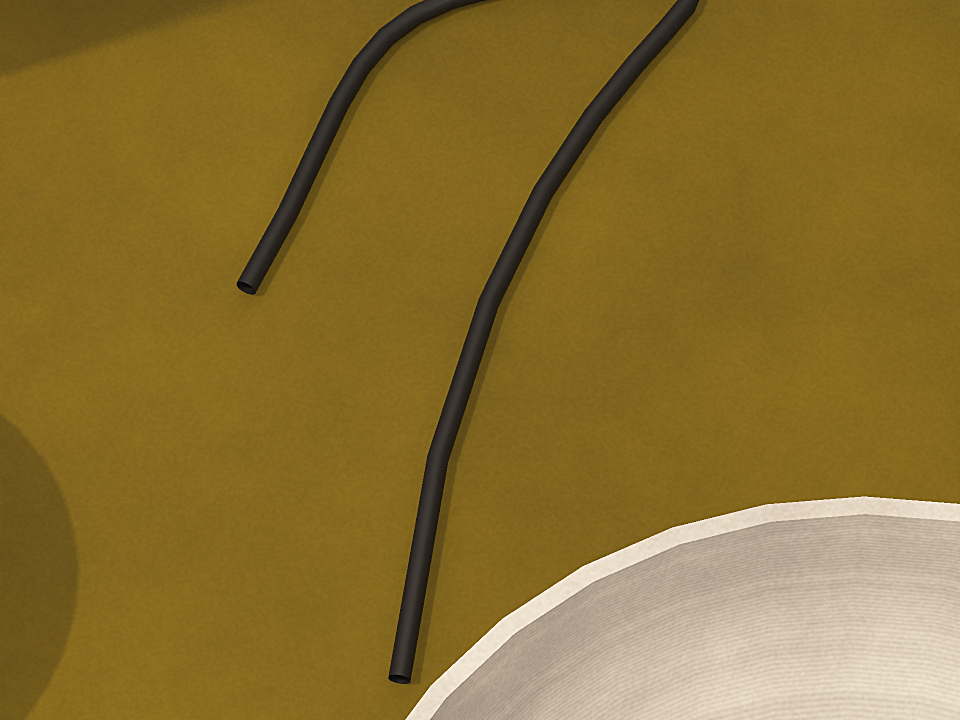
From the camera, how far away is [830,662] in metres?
0.48

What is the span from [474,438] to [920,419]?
7.9 centimetres

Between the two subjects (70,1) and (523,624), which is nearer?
(523,624)

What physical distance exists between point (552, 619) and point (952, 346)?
117 mm

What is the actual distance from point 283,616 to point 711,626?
0.08m

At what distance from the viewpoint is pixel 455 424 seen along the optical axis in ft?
1.71

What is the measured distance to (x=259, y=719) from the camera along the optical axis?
0.50 m

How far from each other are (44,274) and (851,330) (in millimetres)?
146

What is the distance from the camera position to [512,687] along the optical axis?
0.46 meters

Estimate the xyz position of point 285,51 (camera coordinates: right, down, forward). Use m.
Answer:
(-0.037, -0.058, 0.562)

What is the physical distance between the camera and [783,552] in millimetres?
465

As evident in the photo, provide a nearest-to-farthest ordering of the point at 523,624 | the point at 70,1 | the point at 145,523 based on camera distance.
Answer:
the point at 523,624 → the point at 145,523 → the point at 70,1

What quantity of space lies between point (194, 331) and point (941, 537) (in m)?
0.14

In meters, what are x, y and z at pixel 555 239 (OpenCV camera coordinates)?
(0.014, -0.022, 0.544)

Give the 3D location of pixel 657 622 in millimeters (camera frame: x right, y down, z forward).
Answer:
(28, 41, 467)

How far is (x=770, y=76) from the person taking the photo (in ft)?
1.84

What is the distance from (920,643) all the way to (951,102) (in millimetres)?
127

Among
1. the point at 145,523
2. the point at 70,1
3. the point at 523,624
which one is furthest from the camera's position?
the point at 70,1

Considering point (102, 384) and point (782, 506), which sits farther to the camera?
point (102, 384)

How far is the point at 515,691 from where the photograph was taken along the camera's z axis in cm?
45.8

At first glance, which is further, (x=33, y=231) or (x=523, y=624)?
(x=33, y=231)

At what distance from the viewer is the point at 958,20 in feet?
1.86

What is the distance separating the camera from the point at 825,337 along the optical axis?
1.756ft
